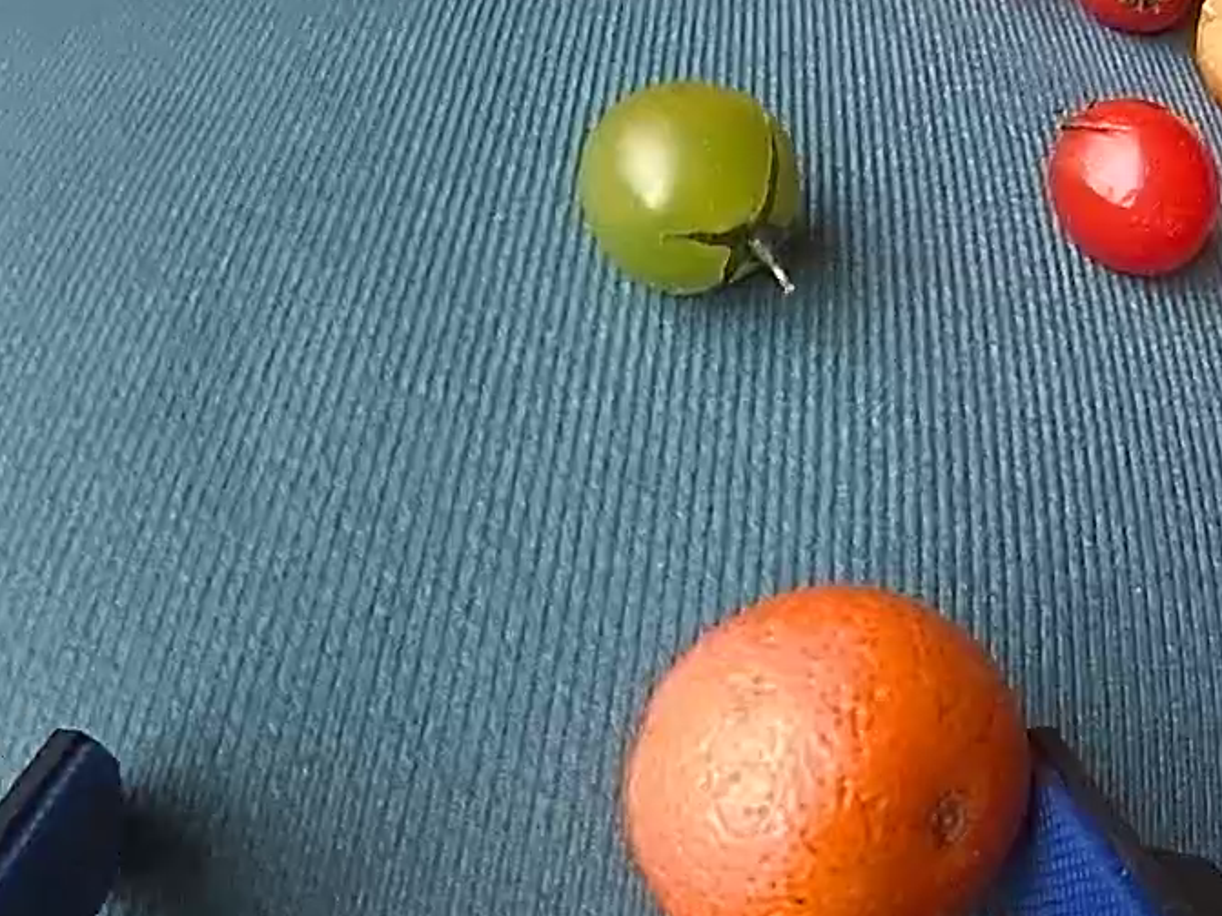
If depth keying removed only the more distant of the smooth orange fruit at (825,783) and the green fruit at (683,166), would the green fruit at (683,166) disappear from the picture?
Yes.
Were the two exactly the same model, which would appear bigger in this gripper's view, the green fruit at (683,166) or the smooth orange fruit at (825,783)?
The smooth orange fruit.
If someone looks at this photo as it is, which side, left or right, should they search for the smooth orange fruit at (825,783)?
Right.
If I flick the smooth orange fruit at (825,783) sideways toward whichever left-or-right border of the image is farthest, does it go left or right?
Left.
